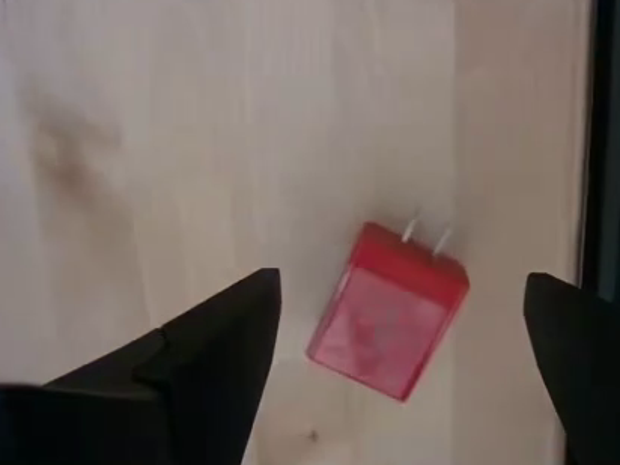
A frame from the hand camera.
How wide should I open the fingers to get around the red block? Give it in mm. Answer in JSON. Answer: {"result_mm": 45}
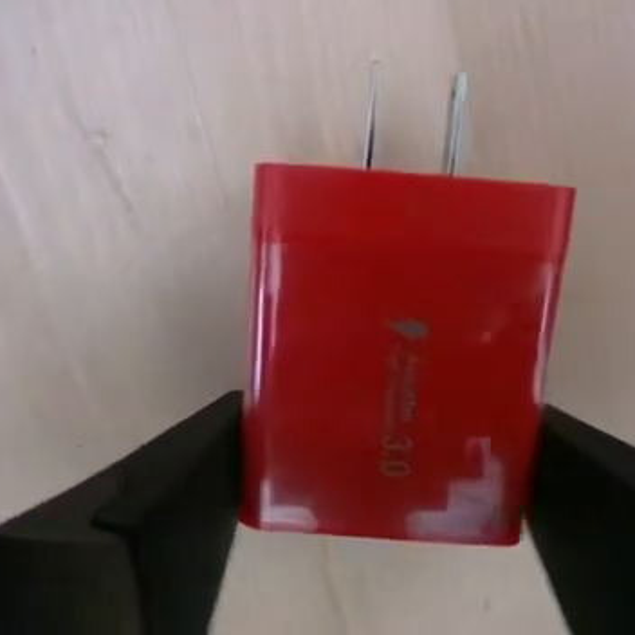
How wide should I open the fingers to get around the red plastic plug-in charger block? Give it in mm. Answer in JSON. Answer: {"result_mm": 43}
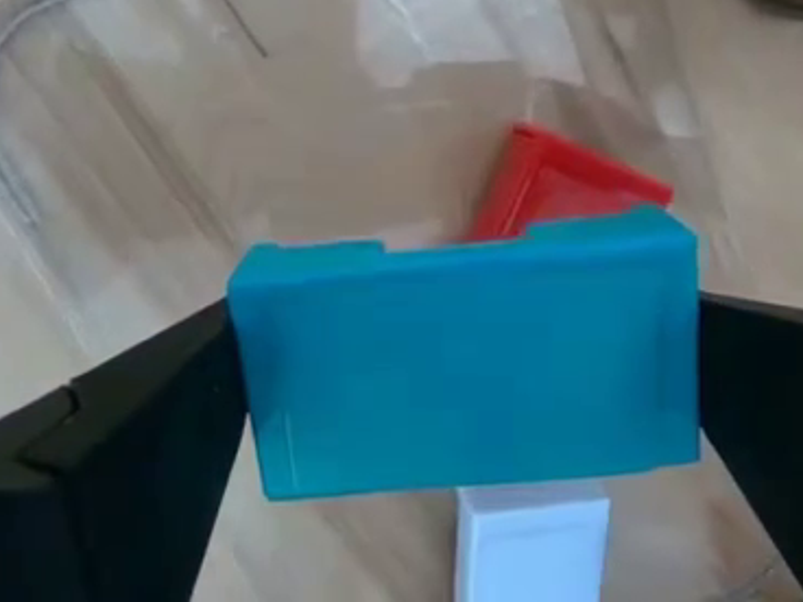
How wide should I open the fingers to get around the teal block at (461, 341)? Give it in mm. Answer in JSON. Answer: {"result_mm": 34}
